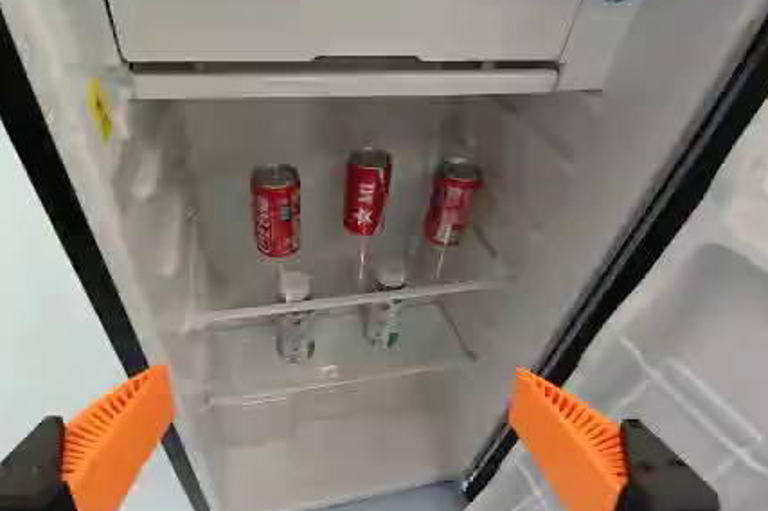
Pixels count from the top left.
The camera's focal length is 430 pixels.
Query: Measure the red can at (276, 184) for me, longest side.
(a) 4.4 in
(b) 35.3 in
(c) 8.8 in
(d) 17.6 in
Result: (a) 4.4 in
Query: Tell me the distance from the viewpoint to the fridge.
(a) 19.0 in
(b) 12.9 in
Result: (b) 12.9 in
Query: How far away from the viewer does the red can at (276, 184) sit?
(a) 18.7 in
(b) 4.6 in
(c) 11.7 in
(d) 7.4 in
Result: (a) 18.7 in
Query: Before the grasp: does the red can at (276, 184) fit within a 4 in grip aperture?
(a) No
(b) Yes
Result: (b) Yes
